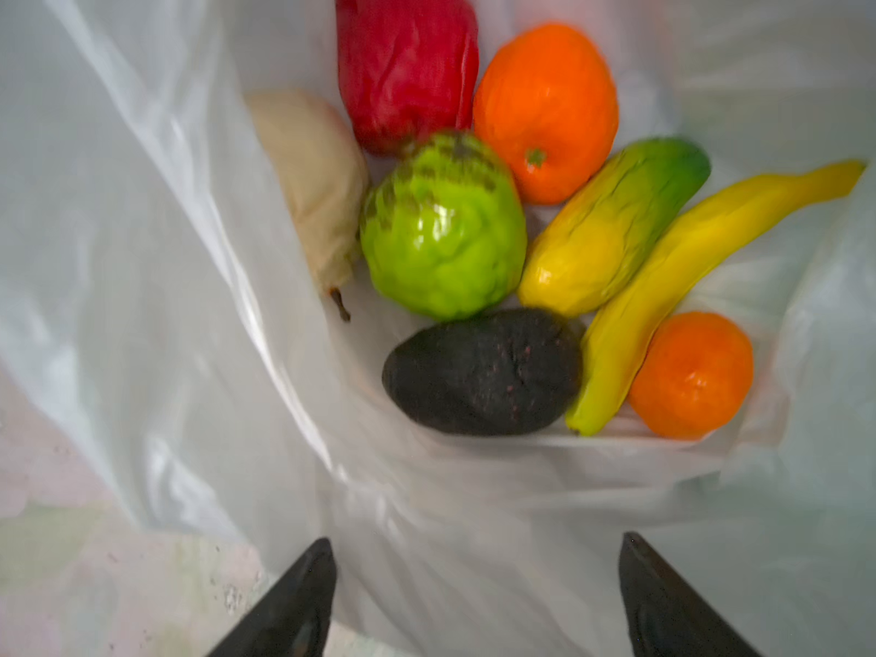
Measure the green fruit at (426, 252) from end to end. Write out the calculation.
True size: about 6.5 cm
Endpoints: (379, 292), (512, 180)
Size in pixels = sqrt((512 - 379)^2 + (292 - 180)^2) = 174 px
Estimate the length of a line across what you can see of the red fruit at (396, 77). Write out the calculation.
True size: about 5.6 cm
Endpoints: (339, 77), (476, 77)
Size in pixels = 476 - 339 = 137 px
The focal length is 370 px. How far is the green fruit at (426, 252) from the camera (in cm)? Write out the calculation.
Distance from the camera = focal length * true size / size in pixels = 370 * 6.5 / 174 = 13.8 cm
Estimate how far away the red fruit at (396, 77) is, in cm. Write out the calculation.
Distance from the camera = focal length * true size / size in pixels = 370 * 5.6 / 137 = 15.1 cm
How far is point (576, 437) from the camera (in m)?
0.17
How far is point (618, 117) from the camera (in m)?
0.16
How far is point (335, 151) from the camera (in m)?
0.13
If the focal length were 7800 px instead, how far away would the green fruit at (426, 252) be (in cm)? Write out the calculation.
Distance from the camera = focal length * true size / size in pixels = 7800 * 6.5 / 174 = 291.4 cm
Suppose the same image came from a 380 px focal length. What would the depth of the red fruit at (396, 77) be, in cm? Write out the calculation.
Distance from the camera = focal length * true size / size in pixels = 380 * 5.6 / 137 = 15.5 cm
